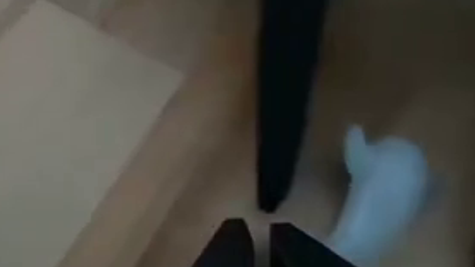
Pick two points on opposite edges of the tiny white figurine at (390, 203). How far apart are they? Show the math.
Physical span: about 1.5 cm
Edge pixels: (349, 196), (419, 208)
Apparent span = sqrt((419 - 349)^2 + (208 - 196)^2) = 71 px
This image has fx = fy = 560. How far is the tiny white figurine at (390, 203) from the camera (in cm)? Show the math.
Depth = focal length * physical span / apparent span = 560 * 1.5 / 71 = 11.8 cm
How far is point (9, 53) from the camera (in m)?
0.124
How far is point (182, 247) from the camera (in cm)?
11.3
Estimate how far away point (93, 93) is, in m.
0.122
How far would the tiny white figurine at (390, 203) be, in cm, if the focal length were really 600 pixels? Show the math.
Depth = focal length * physical span / apparent span = 600 * 1.5 / 71 = 12.7 cm
